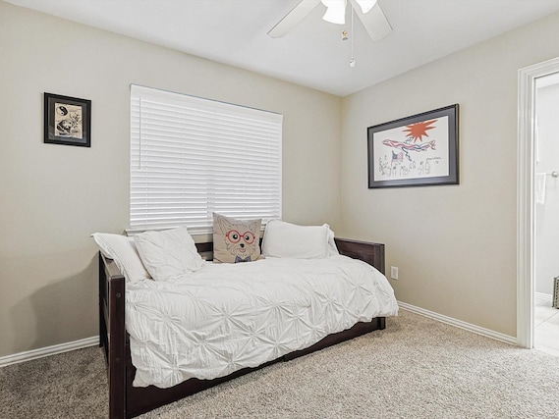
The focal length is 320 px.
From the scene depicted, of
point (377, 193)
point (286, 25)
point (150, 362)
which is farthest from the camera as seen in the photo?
point (377, 193)

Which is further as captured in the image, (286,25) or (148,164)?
(148,164)

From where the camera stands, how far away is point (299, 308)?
2.05 m

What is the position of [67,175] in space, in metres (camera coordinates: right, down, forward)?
(-1.52, -0.25, 2.30)

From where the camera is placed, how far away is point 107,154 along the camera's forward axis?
2.46 meters

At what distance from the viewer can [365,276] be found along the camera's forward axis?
96.9 inches

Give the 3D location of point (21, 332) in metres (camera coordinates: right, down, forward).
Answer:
(-1.74, 0.83, 2.16)

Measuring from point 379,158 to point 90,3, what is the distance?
2771mm

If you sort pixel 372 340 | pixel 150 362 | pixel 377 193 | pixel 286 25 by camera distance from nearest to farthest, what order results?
pixel 150 362
pixel 286 25
pixel 372 340
pixel 377 193

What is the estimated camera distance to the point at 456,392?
1772 millimetres

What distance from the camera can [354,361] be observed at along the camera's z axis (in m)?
2.11

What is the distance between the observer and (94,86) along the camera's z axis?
2403 millimetres

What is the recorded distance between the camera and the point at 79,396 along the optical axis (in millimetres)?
1738

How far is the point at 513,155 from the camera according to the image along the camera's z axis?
2.38m

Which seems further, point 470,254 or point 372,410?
point 470,254

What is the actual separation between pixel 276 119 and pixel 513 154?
210 cm

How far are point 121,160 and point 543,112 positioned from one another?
4363 mm

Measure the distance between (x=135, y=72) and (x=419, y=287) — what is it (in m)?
3.15

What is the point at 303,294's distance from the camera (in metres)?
2.10

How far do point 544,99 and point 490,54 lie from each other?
1.65 m

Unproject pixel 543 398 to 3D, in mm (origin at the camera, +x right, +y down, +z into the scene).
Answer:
(1421, 1019, 1712)

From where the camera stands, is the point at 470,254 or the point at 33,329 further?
the point at 470,254

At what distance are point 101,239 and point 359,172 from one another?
8.85 feet
